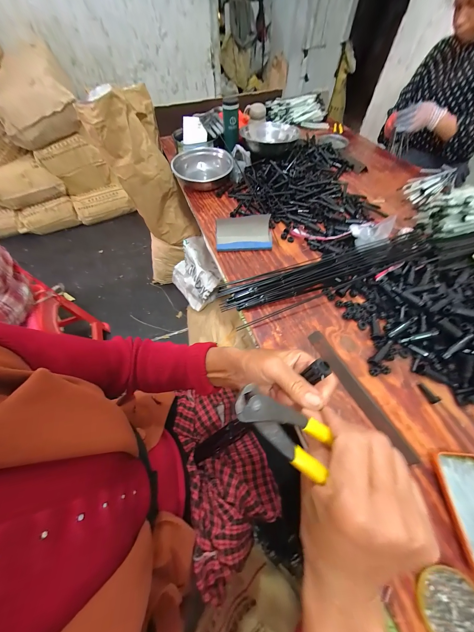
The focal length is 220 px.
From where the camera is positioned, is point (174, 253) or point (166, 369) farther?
point (174, 253)

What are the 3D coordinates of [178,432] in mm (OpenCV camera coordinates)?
(-135, 267, 498)

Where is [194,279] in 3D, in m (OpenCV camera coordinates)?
(-0.196, -0.167, 1.010)

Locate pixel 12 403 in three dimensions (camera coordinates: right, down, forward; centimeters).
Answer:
(-16.2, 6.3, 15.4)

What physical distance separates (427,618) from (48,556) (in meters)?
0.451

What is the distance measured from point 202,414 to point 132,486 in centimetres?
27.2

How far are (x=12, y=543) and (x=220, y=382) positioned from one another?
0.701 ft

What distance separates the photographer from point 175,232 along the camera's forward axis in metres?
1.218

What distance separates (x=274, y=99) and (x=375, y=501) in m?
1.546

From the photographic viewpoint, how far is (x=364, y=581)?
0.146 metres

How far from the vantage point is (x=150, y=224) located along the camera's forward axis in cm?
115.5

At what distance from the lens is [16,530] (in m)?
0.135

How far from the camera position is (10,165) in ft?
5.661

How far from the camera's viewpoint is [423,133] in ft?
3.262

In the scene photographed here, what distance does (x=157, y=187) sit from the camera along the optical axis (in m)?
1.034

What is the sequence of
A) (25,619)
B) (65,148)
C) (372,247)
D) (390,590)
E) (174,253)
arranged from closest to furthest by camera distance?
(25,619), (390,590), (372,247), (174,253), (65,148)

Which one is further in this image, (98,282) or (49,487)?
(98,282)

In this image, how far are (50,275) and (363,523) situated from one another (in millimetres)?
2302

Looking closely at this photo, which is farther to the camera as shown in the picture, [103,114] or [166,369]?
[103,114]

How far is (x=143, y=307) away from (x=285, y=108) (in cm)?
141.8

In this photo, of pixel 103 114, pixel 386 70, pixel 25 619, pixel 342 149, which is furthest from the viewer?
pixel 386 70

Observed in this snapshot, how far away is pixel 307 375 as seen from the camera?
233mm

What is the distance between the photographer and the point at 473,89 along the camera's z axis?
0.858 metres
